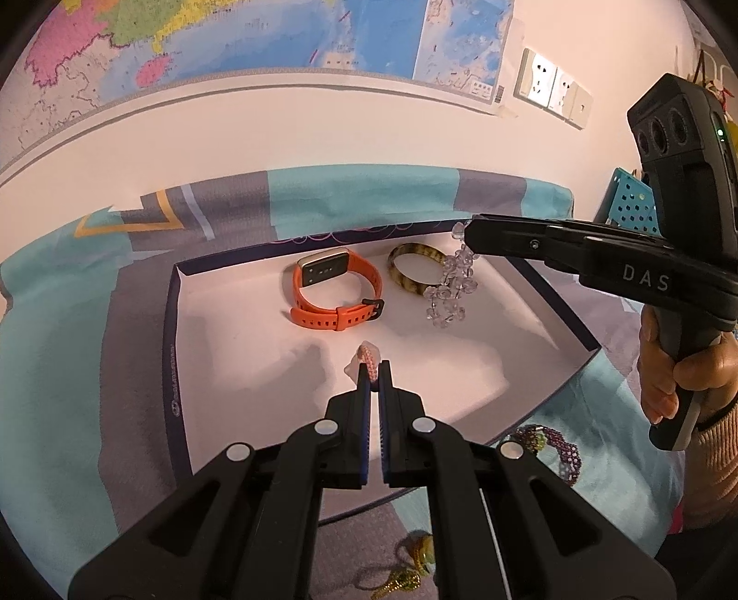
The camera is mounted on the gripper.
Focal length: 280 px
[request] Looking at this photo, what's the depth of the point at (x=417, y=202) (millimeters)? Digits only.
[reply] 352
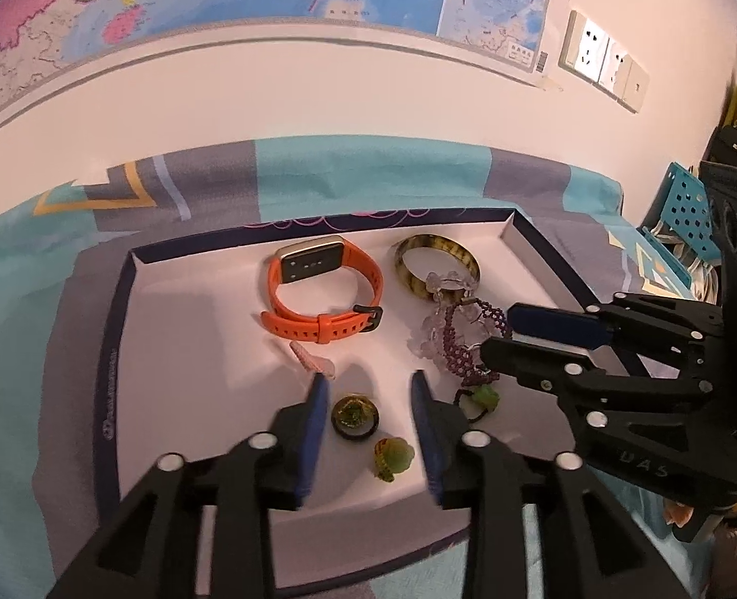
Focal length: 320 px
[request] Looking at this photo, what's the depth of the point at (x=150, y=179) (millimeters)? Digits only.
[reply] 209
